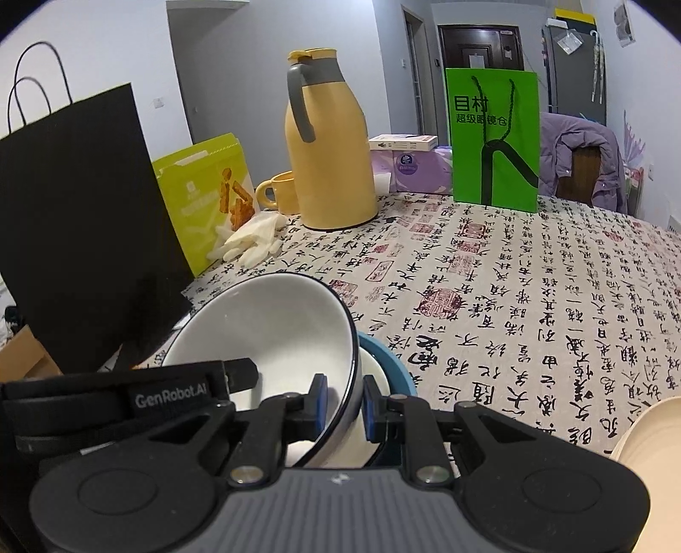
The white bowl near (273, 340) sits 17.5 cm from the camera.
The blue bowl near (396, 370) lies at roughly 17.5 cm from the camera.
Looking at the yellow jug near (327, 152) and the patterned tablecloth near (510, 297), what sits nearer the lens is the patterned tablecloth.
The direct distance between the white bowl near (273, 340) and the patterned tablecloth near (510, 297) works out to 28.1 cm.
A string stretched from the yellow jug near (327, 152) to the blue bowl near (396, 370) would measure 40.0 cm.
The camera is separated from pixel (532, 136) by 43.2 cm.
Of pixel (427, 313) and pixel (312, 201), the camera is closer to pixel (427, 313).
